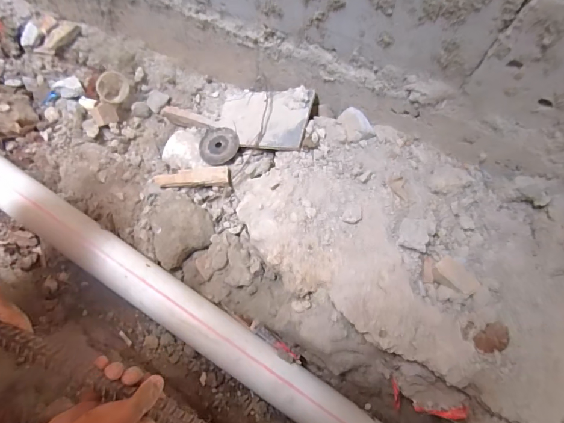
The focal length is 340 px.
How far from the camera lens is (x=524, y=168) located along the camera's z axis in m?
0.623

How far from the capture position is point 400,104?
63.1cm

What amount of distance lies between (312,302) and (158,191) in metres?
0.386

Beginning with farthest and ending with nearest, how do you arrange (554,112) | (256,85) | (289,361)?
(256,85), (289,361), (554,112)

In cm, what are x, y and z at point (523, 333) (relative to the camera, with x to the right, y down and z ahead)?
(36.7, 18.7, 56.5)

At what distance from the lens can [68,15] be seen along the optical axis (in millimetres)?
805

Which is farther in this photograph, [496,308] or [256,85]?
[256,85]

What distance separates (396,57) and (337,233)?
30.2 centimetres

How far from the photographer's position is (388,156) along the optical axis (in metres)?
0.660

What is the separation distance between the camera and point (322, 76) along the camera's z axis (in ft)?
2.147

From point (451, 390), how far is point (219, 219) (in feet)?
1.639

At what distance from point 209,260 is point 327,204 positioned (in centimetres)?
26.0

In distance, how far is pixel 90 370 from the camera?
1.140 ft

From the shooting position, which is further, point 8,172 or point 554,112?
point 8,172

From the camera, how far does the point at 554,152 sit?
0.586m

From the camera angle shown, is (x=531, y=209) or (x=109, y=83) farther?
(x=109, y=83)

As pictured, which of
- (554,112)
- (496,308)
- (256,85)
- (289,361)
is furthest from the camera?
(256,85)

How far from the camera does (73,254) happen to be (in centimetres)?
64.3

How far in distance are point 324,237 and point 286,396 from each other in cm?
30.1

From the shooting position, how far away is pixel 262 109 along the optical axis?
0.708 metres

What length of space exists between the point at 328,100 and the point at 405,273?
361mm

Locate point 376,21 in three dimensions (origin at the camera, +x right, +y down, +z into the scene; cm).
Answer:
(14.1, -28.8, 53.7)

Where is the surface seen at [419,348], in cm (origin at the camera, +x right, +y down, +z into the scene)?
(20.2, 20.5, 53.4)
